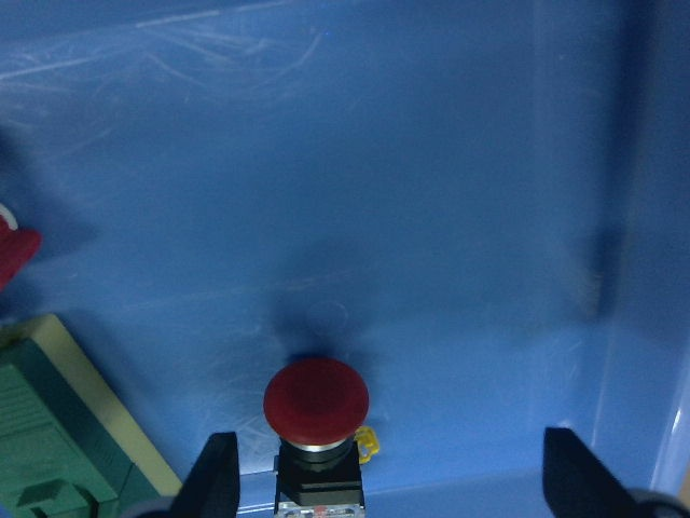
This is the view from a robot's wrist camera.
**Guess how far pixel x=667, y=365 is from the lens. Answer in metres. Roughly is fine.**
0.18 metres

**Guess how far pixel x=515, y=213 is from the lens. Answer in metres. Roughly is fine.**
0.18 metres

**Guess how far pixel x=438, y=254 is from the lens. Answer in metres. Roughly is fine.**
0.18 metres

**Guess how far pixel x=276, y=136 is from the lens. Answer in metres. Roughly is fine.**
0.16 metres

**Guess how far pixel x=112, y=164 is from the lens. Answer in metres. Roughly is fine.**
0.16 metres

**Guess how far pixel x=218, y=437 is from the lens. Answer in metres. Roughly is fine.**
0.14 metres

